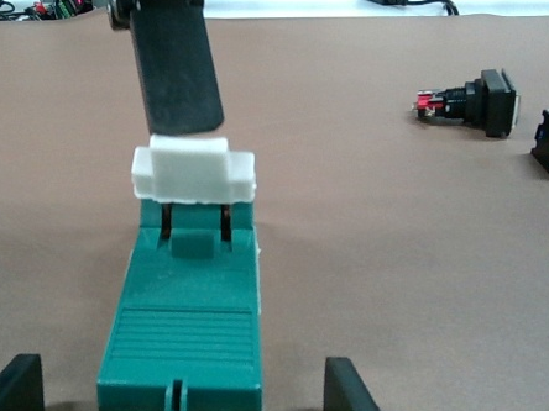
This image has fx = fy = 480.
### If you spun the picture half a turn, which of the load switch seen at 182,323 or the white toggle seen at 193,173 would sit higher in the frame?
The load switch

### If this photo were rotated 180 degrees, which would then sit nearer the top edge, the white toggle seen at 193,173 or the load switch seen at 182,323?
The load switch

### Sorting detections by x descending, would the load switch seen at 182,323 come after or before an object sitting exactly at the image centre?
After

